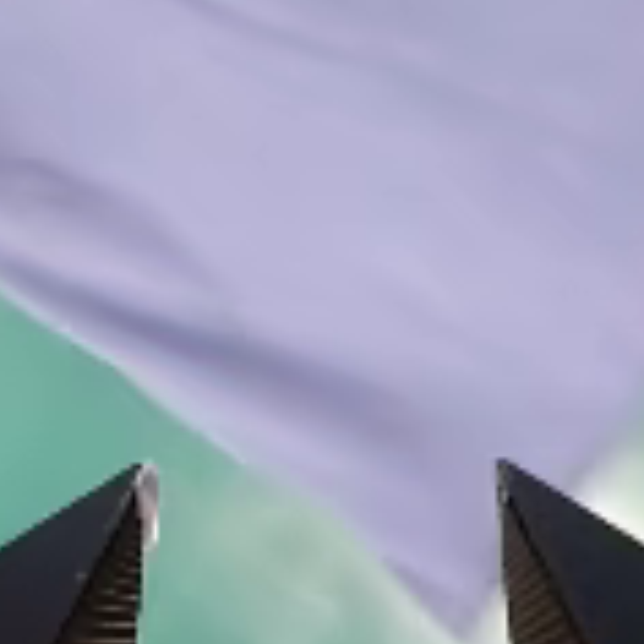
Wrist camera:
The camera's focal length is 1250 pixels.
How far from the camera would you say the spot at pixel x=57, y=335 is (cm)? A rough figure will do. Just the number.
44

Depth to the spot at pixel x=521, y=553, please. (Unit: cm) A rough figure will do. Just the number.
16

How far is the spot at pixel x=79, y=51 from where the picture was taken (cm)? A rough figure will do. Just the number.
41

